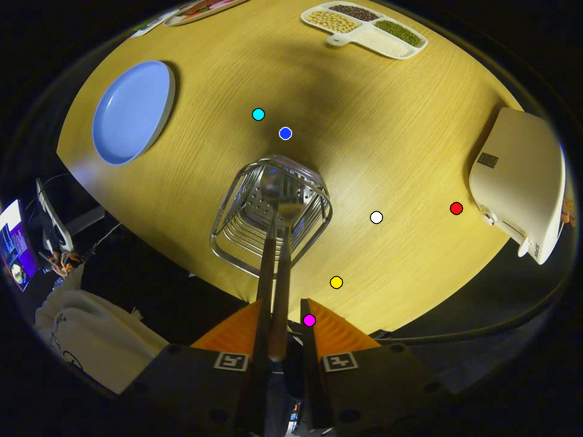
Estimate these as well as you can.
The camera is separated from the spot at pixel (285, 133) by 0.200 m.
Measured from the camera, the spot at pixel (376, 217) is 0.228 m away.
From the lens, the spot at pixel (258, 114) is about 0.193 m away.
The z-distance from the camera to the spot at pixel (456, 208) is 0.207 m.
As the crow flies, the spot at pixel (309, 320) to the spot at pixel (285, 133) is 0.202 m.
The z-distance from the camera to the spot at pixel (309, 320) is 0.102 m.
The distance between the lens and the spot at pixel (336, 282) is 0.279 m.
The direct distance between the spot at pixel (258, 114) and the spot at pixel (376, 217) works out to 0.196 m.
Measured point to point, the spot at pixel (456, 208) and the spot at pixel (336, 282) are 0.219 m apart.
